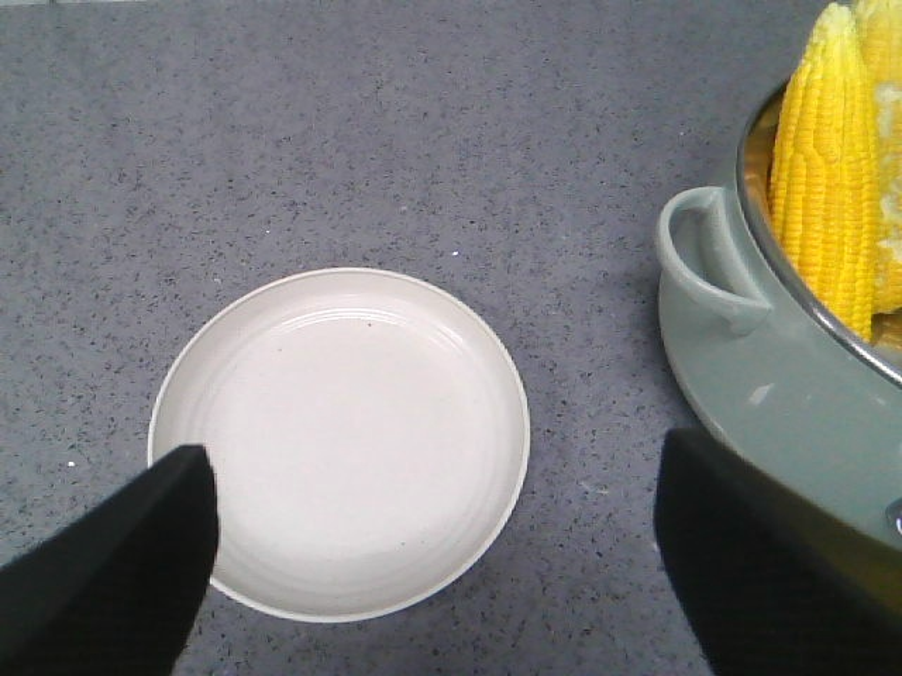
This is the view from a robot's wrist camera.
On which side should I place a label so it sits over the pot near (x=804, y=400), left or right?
right
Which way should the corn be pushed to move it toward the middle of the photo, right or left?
left
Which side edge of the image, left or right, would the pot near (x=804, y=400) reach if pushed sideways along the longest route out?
left
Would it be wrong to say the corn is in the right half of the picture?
no
